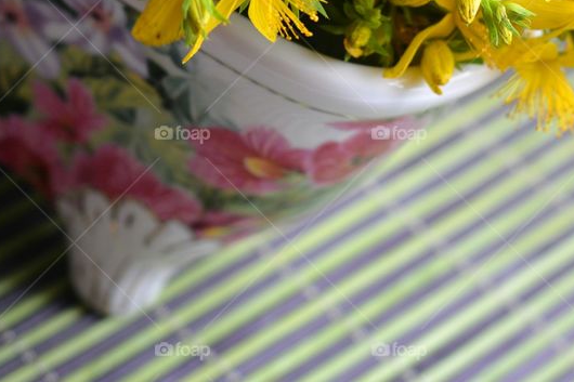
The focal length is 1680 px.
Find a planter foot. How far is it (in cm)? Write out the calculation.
Location: (122, 251)
Edges: (64, 228), (177, 272)
Span in the image = √((177 − 64)² + (272 − 228)²) = 121 px
Actual span ≈ 1.9 cm
Distance = focal length × actual span / span in the image = 1680 × 1.9 / 121 = 26.4 cm
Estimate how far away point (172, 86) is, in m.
0.228
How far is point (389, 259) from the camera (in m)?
0.284
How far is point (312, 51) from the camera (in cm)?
21.4
